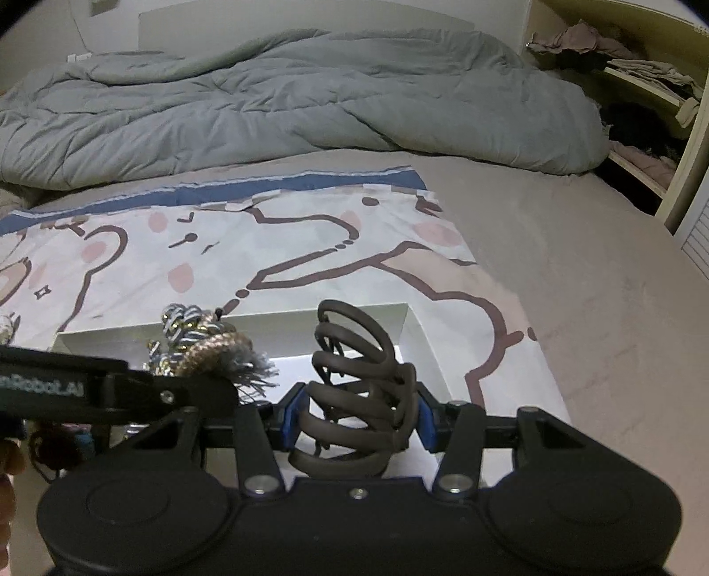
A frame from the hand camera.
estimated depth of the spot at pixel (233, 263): 34.5 cm.
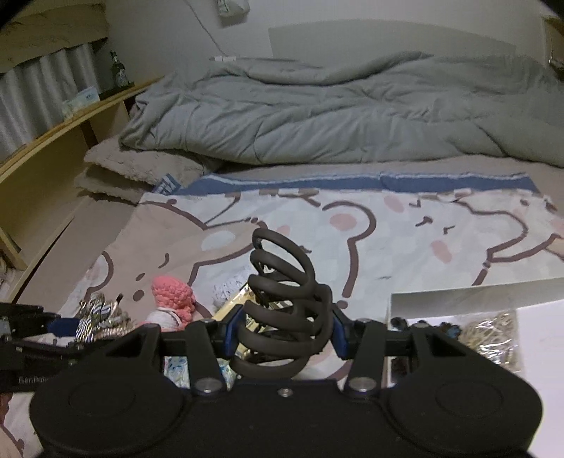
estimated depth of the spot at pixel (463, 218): 38.4 cm.
